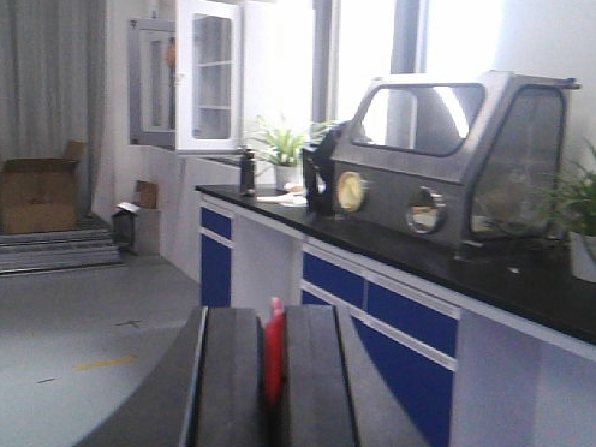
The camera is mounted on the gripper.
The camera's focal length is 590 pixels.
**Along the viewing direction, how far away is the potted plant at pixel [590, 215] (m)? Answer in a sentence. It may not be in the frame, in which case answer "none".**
The distance from the camera to the potted plant at pixel [590, 215] is 1.57 m.

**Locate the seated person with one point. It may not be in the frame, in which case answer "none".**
none

